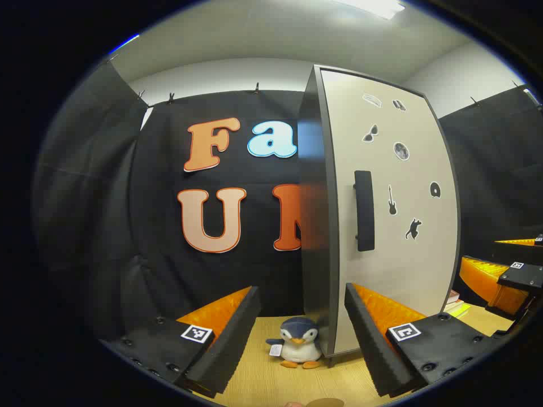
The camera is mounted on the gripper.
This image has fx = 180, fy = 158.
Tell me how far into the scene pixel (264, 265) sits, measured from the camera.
Around 70.3 centimetres

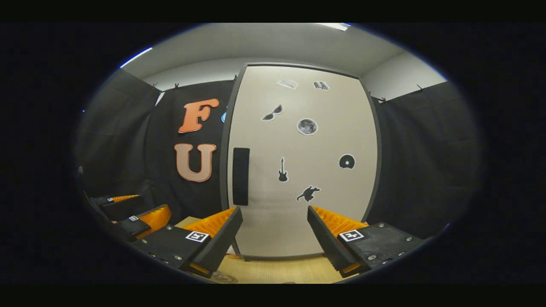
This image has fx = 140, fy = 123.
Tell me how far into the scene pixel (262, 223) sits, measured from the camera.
Around 23.4 centimetres

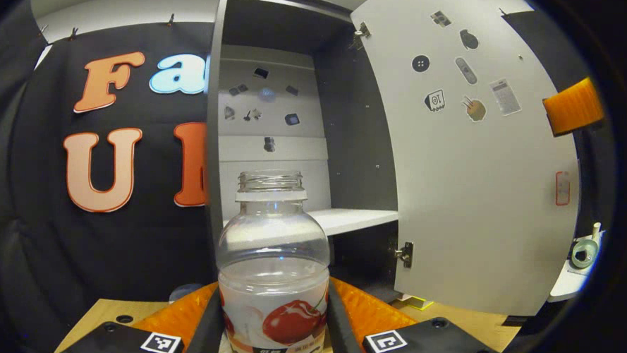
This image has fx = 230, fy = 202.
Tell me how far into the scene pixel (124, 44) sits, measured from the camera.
Around 54.2 centimetres

